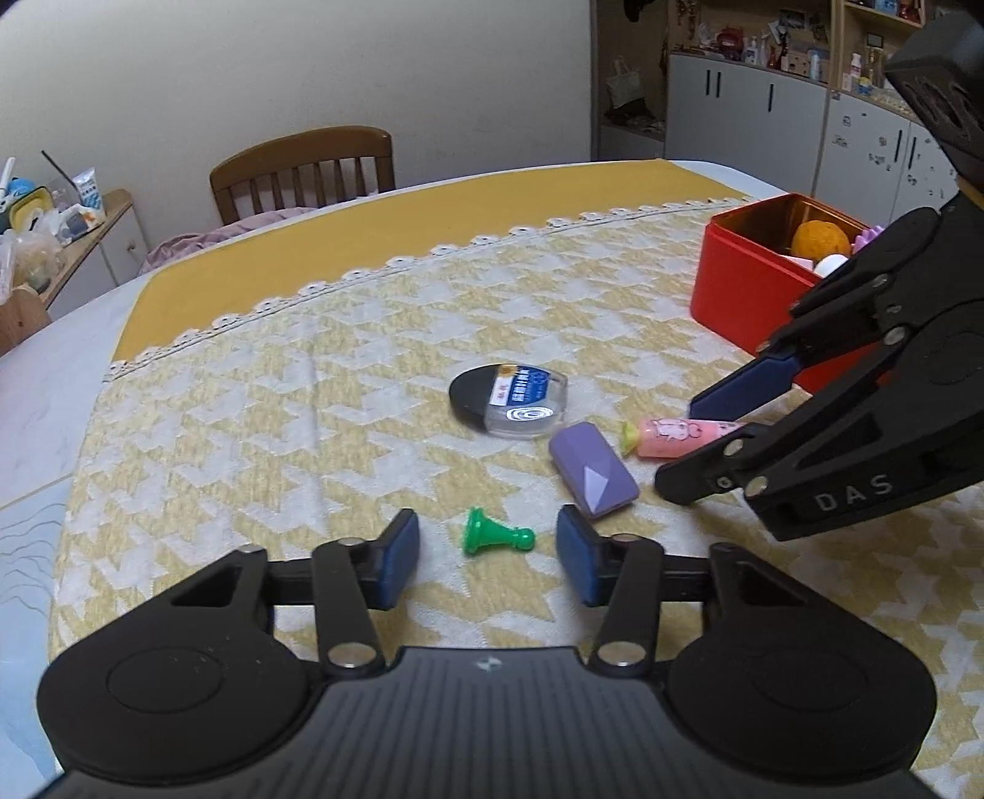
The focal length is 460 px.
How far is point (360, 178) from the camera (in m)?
0.897
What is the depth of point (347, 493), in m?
0.185
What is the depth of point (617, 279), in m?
0.302
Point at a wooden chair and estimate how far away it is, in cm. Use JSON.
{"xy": [302, 168], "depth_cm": 89.9}
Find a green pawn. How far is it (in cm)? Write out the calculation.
Location: (495, 536)
Edges: (463, 531), (534, 531)
Size in pixels = 534 - 463 = 71 px
Physical size ≈ 2.5 cm
Distance = focal length × physical size / size in pixels = 460 × 2.5 / 71 = 16.2 cm
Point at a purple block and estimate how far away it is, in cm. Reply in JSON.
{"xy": [591, 478], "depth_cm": 16.8}
